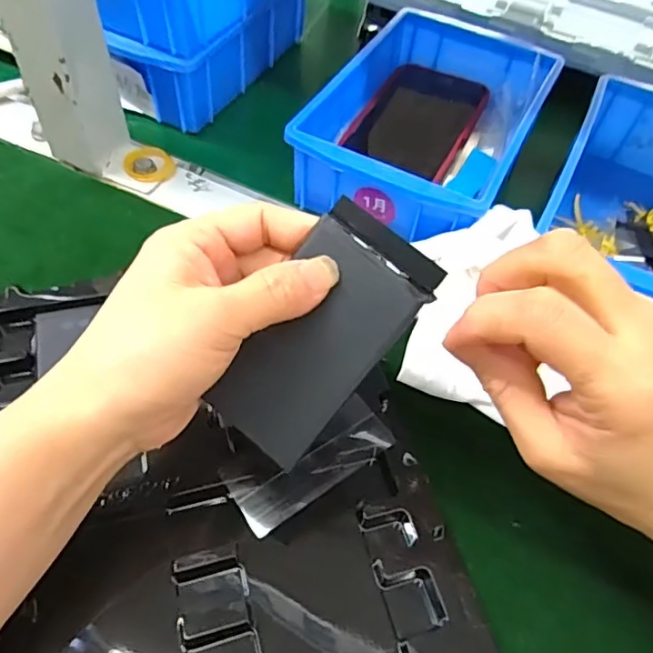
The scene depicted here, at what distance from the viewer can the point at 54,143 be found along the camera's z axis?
40.6cm

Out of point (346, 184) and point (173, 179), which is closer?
point (346, 184)

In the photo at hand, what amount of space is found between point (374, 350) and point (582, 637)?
16.0 cm

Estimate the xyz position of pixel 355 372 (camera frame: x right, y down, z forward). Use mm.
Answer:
(12, 19, 235)

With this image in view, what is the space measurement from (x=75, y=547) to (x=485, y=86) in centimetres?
42.7

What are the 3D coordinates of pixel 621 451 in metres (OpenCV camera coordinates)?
(0.096, 0.041, 0.188)

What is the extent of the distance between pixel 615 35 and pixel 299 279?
0.476 meters

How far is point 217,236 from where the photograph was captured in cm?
23.2

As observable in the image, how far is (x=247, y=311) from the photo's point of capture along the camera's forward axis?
0.210 metres

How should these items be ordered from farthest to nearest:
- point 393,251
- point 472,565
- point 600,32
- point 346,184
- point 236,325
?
point 600,32 > point 346,184 > point 472,565 > point 393,251 > point 236,325

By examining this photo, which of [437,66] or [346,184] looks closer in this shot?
[346,184]

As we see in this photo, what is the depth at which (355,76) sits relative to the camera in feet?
1.358

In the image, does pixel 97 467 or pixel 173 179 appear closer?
pixel 97 467

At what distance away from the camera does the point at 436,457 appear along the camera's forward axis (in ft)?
1.000

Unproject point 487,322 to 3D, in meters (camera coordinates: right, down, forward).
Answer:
(0.054, -0.001, 0.194)

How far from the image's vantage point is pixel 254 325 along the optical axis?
21.4cm

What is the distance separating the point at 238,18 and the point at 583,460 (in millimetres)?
383

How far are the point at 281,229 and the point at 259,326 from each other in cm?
4.8

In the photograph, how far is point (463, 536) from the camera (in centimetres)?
28.2

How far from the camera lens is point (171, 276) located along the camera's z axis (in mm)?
212

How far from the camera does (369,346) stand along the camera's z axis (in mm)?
234

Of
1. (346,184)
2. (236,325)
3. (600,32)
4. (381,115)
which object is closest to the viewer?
(236,325)

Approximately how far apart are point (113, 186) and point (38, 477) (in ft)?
0.841
